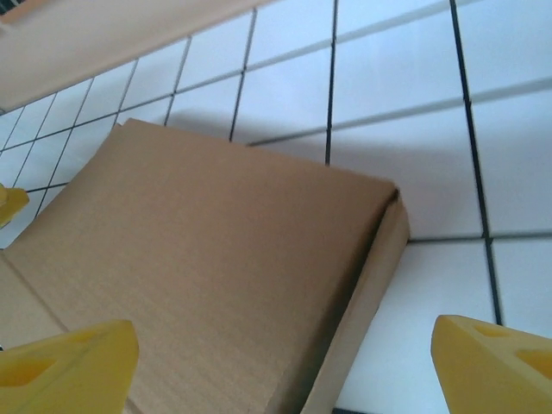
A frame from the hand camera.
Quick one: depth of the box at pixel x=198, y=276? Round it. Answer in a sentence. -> The box at pixel x=198, y=276 sits about 19 cm away.
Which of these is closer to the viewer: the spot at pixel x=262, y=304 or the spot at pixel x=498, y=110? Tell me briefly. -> Closer: the spot at pixel x=262, y=304
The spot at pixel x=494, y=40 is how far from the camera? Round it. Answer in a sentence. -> Its depth is about 24 cm.
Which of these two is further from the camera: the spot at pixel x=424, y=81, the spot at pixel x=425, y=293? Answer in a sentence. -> The farther one is the spot at pixel x=424, y=81.
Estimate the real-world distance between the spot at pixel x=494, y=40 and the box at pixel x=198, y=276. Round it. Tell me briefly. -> About 26 cm.
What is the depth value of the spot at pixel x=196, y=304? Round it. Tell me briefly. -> 19 cm, roughly.
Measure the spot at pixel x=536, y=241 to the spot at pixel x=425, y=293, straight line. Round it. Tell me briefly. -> Close to 6 cm.
